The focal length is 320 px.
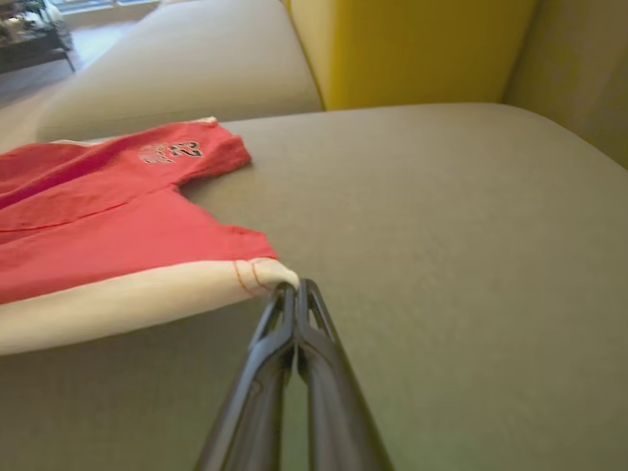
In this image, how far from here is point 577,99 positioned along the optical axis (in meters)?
0.494

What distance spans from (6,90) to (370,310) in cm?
267.0

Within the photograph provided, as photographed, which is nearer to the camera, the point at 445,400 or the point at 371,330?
the point at 445,400

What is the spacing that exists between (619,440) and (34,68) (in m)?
3.144

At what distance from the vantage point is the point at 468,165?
1.126ft

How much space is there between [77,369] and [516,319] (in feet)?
0.931

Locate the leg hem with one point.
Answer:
[262,274]

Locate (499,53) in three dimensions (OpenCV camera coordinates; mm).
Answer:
(302, -296, 561)

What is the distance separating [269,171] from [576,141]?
0.363 m

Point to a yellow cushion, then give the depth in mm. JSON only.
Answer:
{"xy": [409, 45], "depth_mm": 538}

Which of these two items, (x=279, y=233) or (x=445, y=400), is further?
(x=279, y=233)

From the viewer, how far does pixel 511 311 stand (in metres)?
0.219

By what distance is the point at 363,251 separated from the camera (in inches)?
9.88

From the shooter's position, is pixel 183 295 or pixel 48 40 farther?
pixel 48 40

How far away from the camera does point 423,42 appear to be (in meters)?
0.537

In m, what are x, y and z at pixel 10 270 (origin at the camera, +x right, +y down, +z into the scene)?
(-0.195, 0.022, 0.190)

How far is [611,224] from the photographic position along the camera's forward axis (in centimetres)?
28.3

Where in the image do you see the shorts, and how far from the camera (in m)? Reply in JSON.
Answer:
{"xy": [70, 195], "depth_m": 0.261}

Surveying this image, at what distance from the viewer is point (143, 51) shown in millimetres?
792

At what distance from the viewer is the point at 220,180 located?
318mm
